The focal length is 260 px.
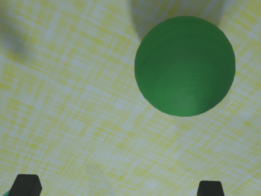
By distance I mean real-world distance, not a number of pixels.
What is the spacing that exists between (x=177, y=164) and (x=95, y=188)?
70mm

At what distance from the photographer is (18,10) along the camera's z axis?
0.402ft

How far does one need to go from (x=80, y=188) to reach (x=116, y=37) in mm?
134

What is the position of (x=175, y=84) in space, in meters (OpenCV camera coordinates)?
(0.016, -0.005, 0.095)

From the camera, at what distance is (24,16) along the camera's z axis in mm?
124

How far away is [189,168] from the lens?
19.0 cm

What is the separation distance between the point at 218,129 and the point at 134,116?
54mm

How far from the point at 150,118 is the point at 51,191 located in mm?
110

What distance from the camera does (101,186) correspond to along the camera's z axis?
206 millimetres

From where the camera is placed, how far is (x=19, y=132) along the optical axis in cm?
17.2

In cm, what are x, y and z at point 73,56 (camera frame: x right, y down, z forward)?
(-2.9, -2.1, 13.6)

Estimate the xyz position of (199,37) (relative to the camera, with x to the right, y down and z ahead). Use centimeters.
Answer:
(2.5, -2.2, 9.4)

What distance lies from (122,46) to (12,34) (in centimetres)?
5.4

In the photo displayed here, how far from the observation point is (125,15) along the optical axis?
12.2 centimetres

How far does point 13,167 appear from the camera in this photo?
0.194m

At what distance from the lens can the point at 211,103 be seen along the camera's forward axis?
0.331 ft

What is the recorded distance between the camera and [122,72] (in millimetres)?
141
